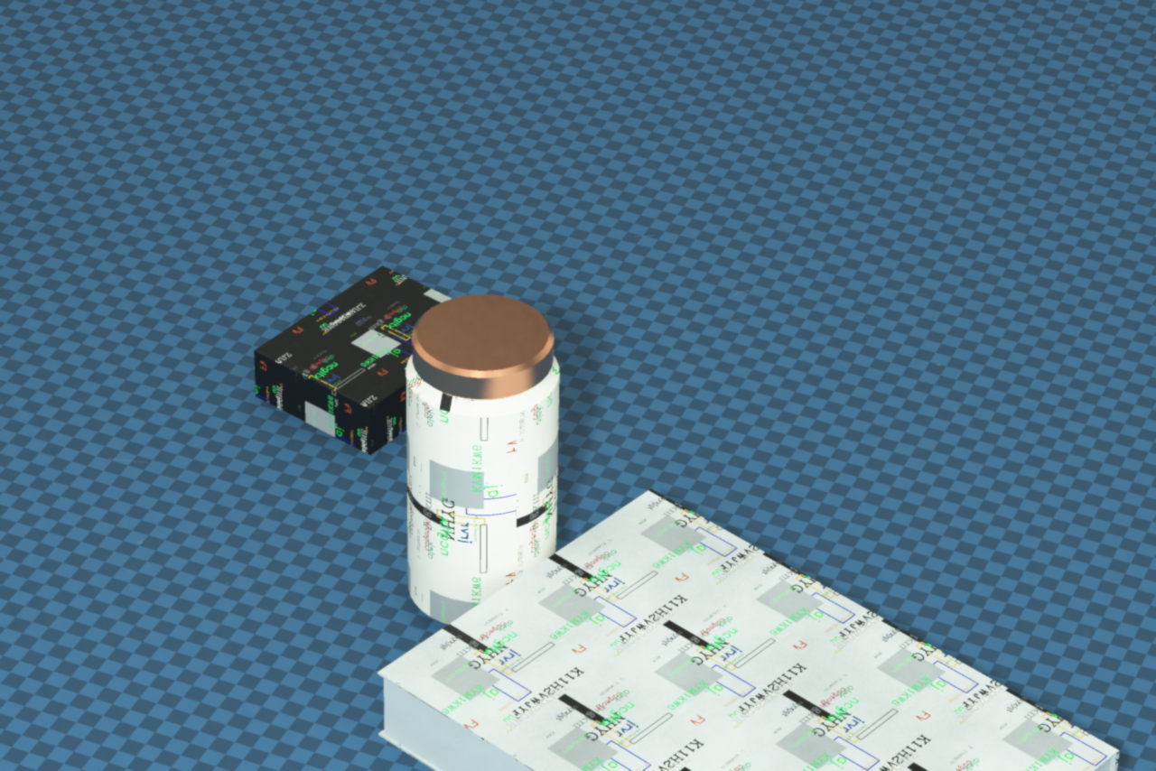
**Grasp planning: width of the jar?
a: 0.17 m b: 0.06 m c: 0.04 m d: 0.10 m**
b

**Whats the length of the jar
a: 0.07 m b: 0.04 m c: 0.13 m d: 0.25 m**
c

**From where this photo was taken, how far away is the jar?
a: 0.26 m b: 0.47 m c: 1.61 m d: 0.87 m**
c

